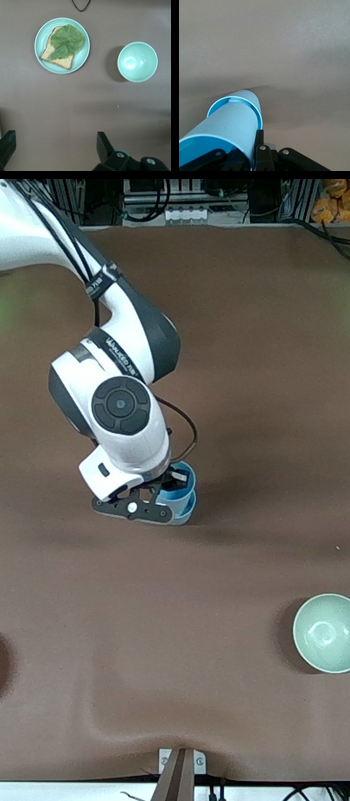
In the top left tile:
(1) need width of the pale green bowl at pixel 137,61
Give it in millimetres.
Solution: 132 millimetres
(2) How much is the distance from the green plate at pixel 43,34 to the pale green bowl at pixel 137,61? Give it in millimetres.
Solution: 359 millimetres
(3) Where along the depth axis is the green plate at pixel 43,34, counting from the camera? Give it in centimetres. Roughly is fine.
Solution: 51 centimetres
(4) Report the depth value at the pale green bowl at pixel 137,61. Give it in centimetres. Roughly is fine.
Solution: 50 centimetres
